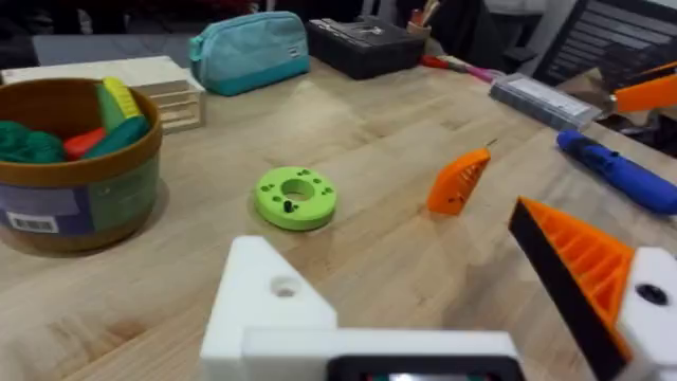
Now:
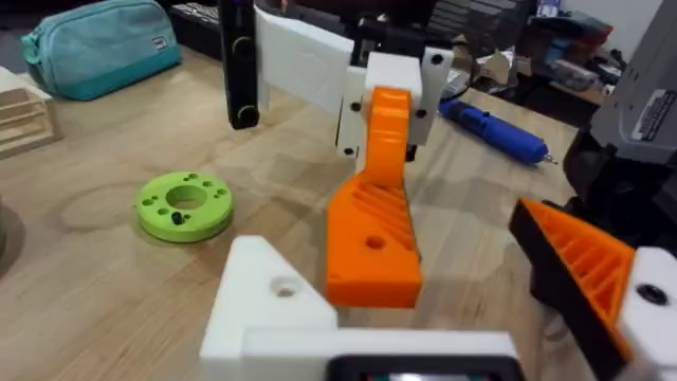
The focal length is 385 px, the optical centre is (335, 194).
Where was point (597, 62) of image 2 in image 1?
out of view
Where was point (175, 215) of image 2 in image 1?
[286, 203]
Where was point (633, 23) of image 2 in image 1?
out of view
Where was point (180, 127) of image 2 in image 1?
[299, 128]
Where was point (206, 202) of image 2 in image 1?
[314, 197]
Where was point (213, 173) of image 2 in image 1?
[323, 172]
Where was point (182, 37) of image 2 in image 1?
[313, 48]
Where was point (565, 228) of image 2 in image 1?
on the gripper
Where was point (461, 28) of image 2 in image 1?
[596, 60]
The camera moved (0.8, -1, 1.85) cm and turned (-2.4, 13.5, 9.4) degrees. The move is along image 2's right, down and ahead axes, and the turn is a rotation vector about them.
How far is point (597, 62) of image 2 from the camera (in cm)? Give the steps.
Same point in image 1: out of view, so can't triangulate
Depth ≈ 166.7 cm
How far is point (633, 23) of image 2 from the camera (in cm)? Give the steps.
Same point in image 1: out of view, so can't triangulate
Depth ≈ 179.3 cm
